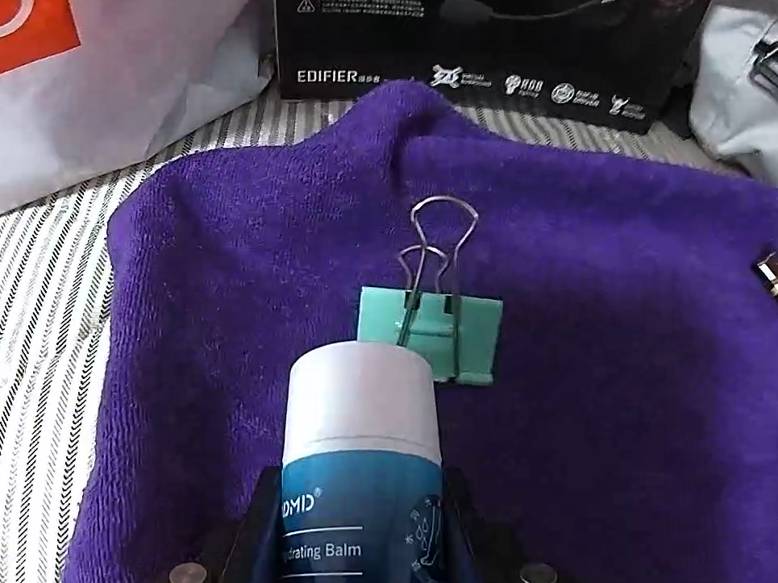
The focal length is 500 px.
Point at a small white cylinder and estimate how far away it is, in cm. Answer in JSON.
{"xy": [361, 572], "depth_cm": 8.5}
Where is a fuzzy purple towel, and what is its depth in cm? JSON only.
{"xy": [652, 434], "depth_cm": 14.4}
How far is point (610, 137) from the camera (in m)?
0.231
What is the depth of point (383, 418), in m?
0.100
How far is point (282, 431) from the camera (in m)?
0.141
